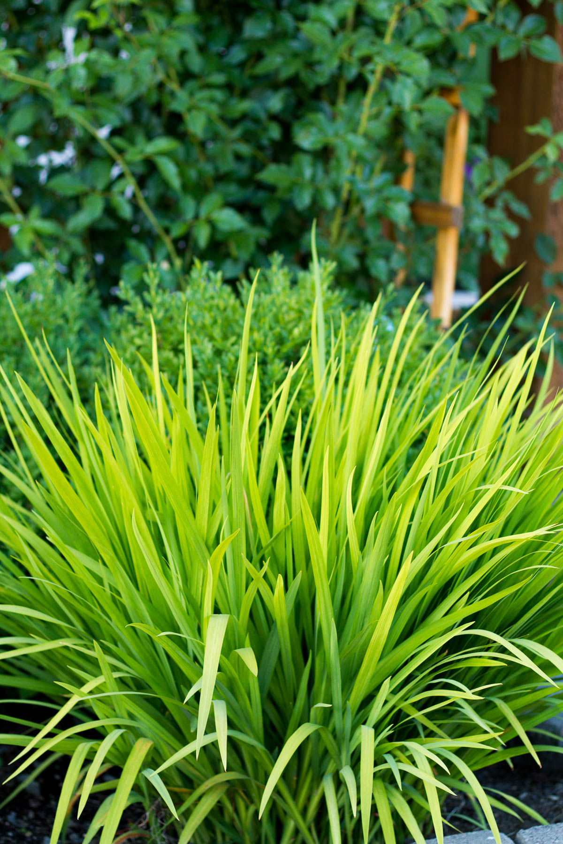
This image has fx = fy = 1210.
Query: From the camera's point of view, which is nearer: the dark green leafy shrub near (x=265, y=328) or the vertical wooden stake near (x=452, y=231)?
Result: The dark green leafy shrub.
